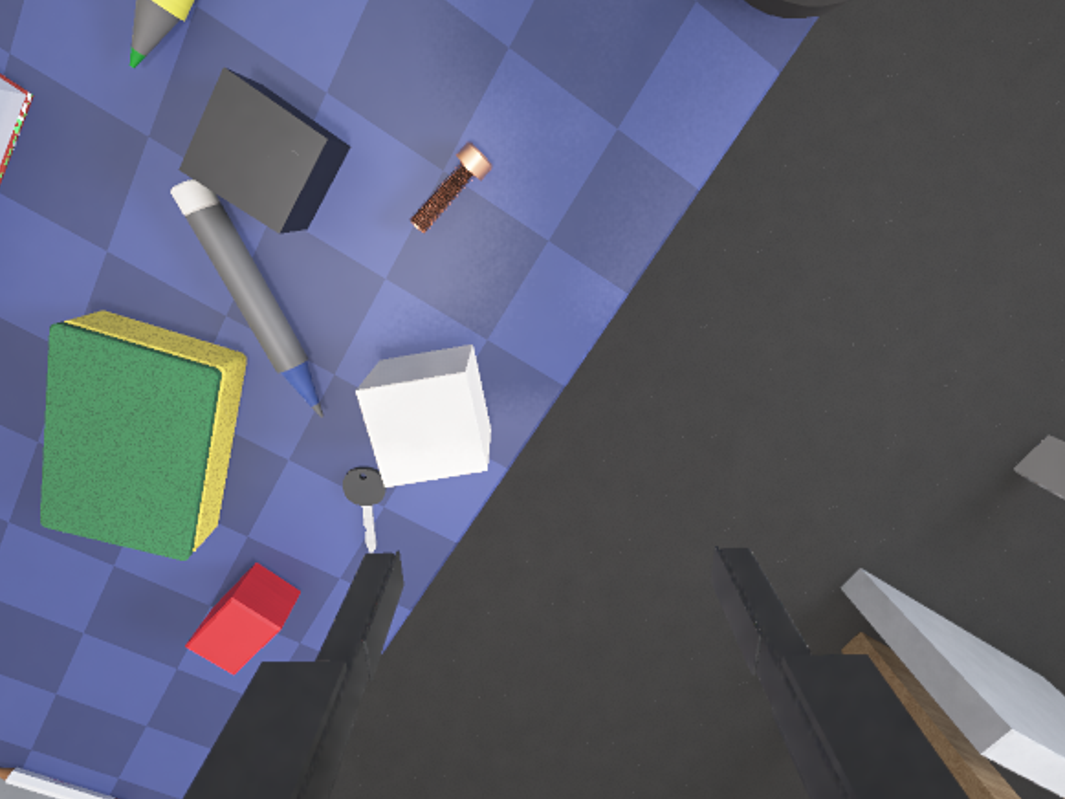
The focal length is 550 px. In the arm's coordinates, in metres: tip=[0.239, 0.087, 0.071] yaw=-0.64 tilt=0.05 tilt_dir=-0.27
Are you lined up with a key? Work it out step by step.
Key: at (365, 497)
Going straight down, the gripper lands at: (538, 416)
Gap right in the picture ≈ -0.100 m
Gap up in the picture ≈ -0.046 m
Picture right, in the arm's axes = (cos(yaw), sin(yaw)) = (cos(-0.64), sin(-0.64)) = (0.802, -0.597)
Picture up, in the arm's axes = (-sin(yaw), cos(yaw)) = (0.597, 0.802)
Move = gap right * picture right + gap up * picture up = -0.100 * (0.802, -0.597) + (-0.046) * (0.597, 0.802) = (-0.108, 0.023) m
New position = tip + move = (0.239, 0.087) + (-0.108, 0.023) = (0.131, 0.110) m
Length of the move = sqrt((-0.108)^2 + 0.023^2) = 0.110 m
Lined up (within 0.02 m)? 0.110 >= 0.02, so no
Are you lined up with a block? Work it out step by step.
Block: at (263, 154)
Going straight down, the gripper lands at: (538, 416)
Gap right in the picture ≈ -0.111 m
Gap up in the picture ≈ 0.132 m
Picture right, in the arm's axes = (cos(yaw), sin(yaw)) = (cos(-0.64), sin(-0.64)) = (0.802, -0.597)
Picture up, in the arm's axes = (-sin(yaw), cos(yaw)) = (0.597, 0.802)
Move = gap right * picture right + gap up * picture up = -0.111 * (0.802, -0.597) + 0.132 * (0.597, 0.802) = (-0.010, 0.172) m
New position = tip + move = (0.239, 0.087) + (-0.010, 0.172) = (0.229, 0.259) m
Length of the move = sqrt((-0.010)^2 + 0.172^2) = 0.172 m
Lined up (within 0.02 m)? 0.172 >= 0.02, so no
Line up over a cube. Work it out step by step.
Cube: at (426, 416)
Going straight down, the gripper lands at: (538, 416)
Gap right in the picture ≈ -0.053 m
Gap up in the picture ≈ 0.022 m
Picture right, in the arm's axes = (cos(yaw), sin(yaw)) = (cos(-0.64), sin(-0.64)) = (0.802, -0.597)
Picture up, in the arm's axes = (-sin(yaw), cos(yaw)) = (0.597, 0.802)
Move = gap right * picture right + gap up * picture up = -0.053 * (0.802, -0.597) + 0.022 * (0.597, 0.802) = (-0.029, 0.049) m
New position = tip + move = (0.239, 0.087) + (-0.029, 0.049) = (0.210, 0.136) m
Length of the move = sqrt((-0.029)^2 + 0.049^2) = 0.057 m
Lined up before the move (within 0.02 m)? 0.057 >= 0.02, so no
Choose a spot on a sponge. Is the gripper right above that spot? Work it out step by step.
Sponge: at (136, 433)
Going straight down, the gripper lands at: (538, 416)
Gap right in the picture ≈ -0.195 m
Gap up in the picture ≈ 0.011 m (as if seen from straight overhead; perspective puts the point's pixel below the landing spot)
Picture right, in the arm's axes = (cos(yaw), sin(yaw)) = (cos(-0.64), sin(-0.64)) = (0.802, -0.597)
Picture up, in the arm's axes = (-sin(yaw), cos(yaw)) = (0.597, 0.802)
Move = gap right * picture right + gap up * picture up = -0.195 * (0.802, -0.597) + 0.011 * (0.597, 0.802) = (-0.150, 0.125) m
New position = tip + move = (0.239, 0.087) + (-0.150, 0.125) = (0.089, 0.212) m
Length of the move = sqrt((-0.150)^2 + 0.125^2) = 0.195 m
Lined up (within 0.02 m)? 0.195 >= 0.02, so no
